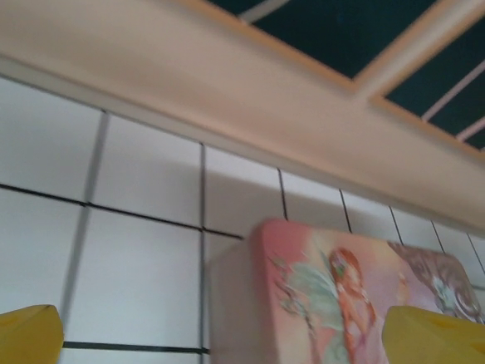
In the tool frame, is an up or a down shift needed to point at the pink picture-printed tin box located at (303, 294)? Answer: It's down in the gripper's frame.
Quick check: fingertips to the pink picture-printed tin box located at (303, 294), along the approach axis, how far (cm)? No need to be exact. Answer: Roughly 9 centimetres ahead of the tips.
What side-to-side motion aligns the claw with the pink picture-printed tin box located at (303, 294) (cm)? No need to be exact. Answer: My estimate is 5 centimetres right.
